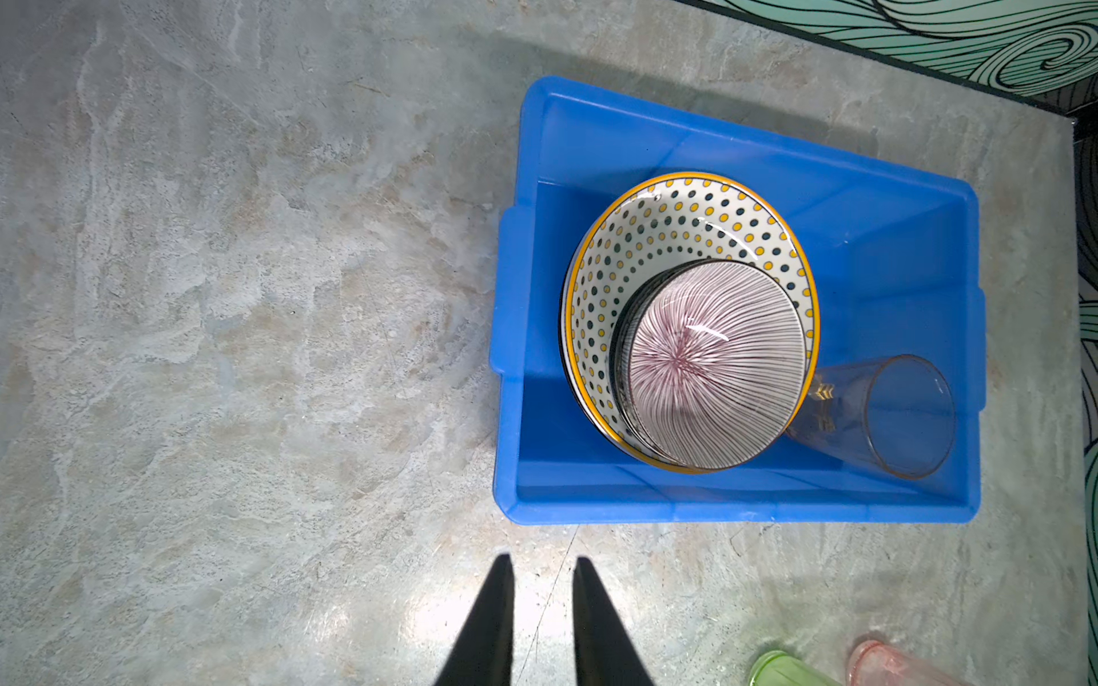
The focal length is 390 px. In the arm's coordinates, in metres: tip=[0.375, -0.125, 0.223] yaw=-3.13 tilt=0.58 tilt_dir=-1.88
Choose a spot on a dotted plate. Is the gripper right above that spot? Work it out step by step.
Dotted plate: pixel (688, 215)
Spot straight below the gripper: (492, 472)
Offset right in the picture: about 0.156 m
Offset up in the picture: about 0.168 m
Picture right, in the arm's axes = (cos(yaw), sin(yaw)) = (cos(-3.13), sin(-3.13)) = (-1.000, -0.012)
Picture up, in the arm's axes = (-sin(yaw), cos(yaw)) = (0.012, -1.000)
Move = offset right * picture right + offset up * picture up = 0.156 * (-1.000, -0.012) + 0.168 * (0.012, -1.000) = (-0.154, -0.170) m
Target = tip + move = (0.375, -0.125) + (-0.154, -0.170) = (0.221, -0.295) m
Length of the move = sqrt((-0.154)^2 + (-0.170)^2) = 0.229 m
Lined up (within 0.02 m)? 0.229 >= 0.02, so no
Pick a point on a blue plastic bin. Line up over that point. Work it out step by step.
Blue plastic bin: pixel (886, 222)
Spot straight below the gripper: (492, 472)
Offset right in the picture: about 0.353 m
Offset up in the picture: about 0.179 m
Picture right, in the arm's axes = (cos(yaw), sin(yaw)) = (cos(-3.13), sin(-3.13)) = (-1.000, -0.012)
Picture up, in the arm's axes = (-sin(yaw), cos(yaw)) = (0.012, -1.000)
Move = offset right * picture right + offset up * picture up = 0.353 * (-1.000, -0.012) + 0.179 * (0.012, -1.000) = (-0.351, -0.183) m
Target = tip + move = (0.375, -0.125) + (-0.351, -0.183) = (0.024, -0.308) m
Length of the move = sqrt((-0.351)^2 + (-0.183)^2) = 0.396 m
Lined up already (within 0.02 m)? 0.396 >= 0.02, so no
